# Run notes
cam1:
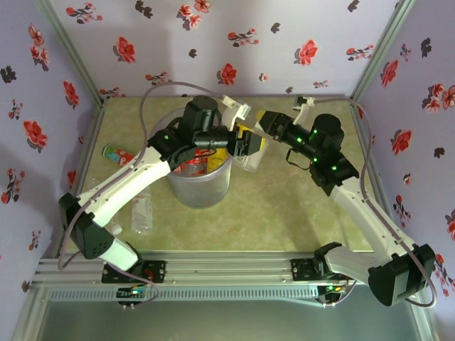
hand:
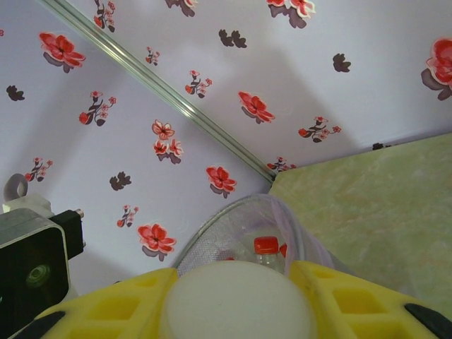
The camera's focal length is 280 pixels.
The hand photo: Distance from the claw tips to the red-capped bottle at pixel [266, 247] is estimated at 0.26 meters.
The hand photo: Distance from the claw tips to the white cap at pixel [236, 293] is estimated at 0.02 meters.
